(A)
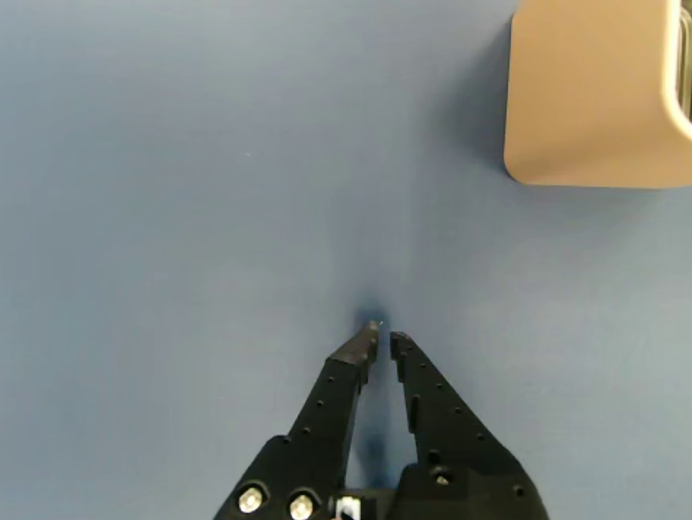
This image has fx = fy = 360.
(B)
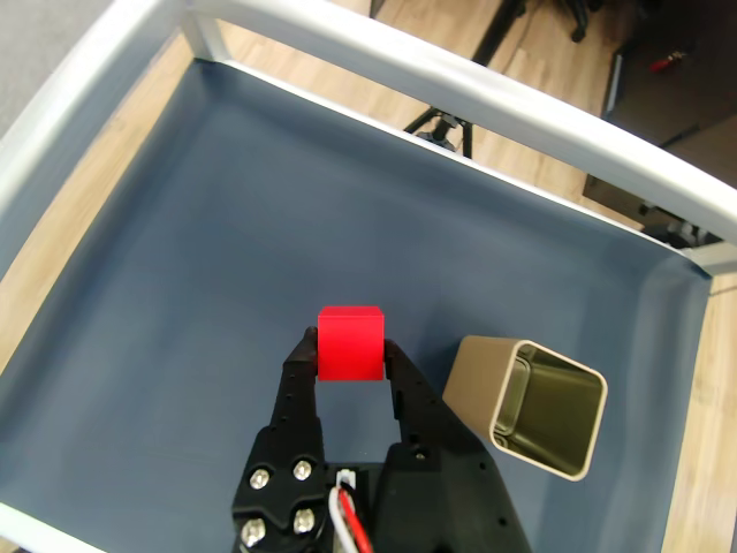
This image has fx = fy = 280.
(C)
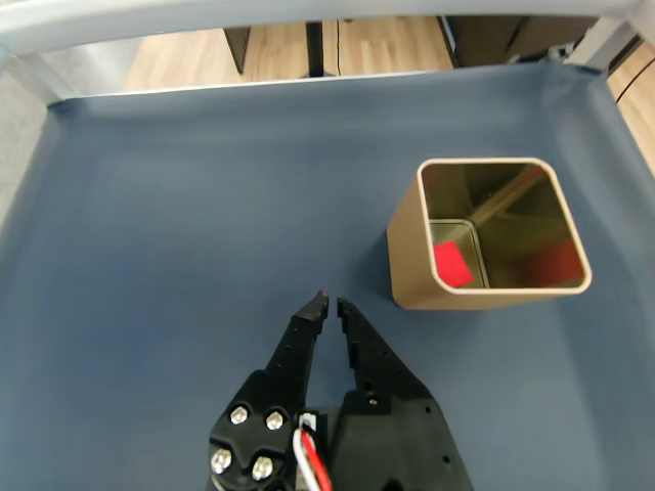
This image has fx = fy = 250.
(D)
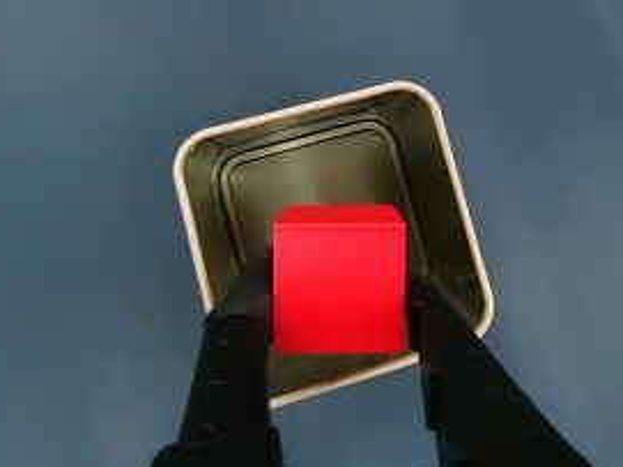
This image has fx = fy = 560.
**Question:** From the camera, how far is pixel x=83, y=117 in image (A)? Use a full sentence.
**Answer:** The estimated depth of pixel x=83, y=117 in image (A) from the camera is 16.7 cm.

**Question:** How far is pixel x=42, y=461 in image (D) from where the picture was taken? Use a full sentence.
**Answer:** Pixel x=42, y=461 in image (D) lies at roughly 25.7 cm from the camera.

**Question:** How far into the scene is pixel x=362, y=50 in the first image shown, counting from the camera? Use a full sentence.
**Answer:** The camera sees pixel x=362, y=50 in the first image shown at a depth of 15.9 cm.

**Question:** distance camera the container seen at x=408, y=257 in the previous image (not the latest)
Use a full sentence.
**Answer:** Along the camera's viewing axis, the container seen at x=408, y=257 in the previous image (not the latest) is 18.4 cm out.

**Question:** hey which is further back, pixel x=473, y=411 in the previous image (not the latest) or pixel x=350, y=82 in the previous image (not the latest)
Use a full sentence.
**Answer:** Seen from the camera, of pixel x=473, y=411 in the previous image (not the latest) and pixel x=350, y=82 in the previous image (not the latest) the further one is pixel x=350, y=82 in the previous image (not the latest).

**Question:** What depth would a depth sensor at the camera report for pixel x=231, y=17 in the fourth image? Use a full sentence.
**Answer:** The distance from the camera to pixel x=231, y=17 in the fourth image comes out to 26.0 cm.

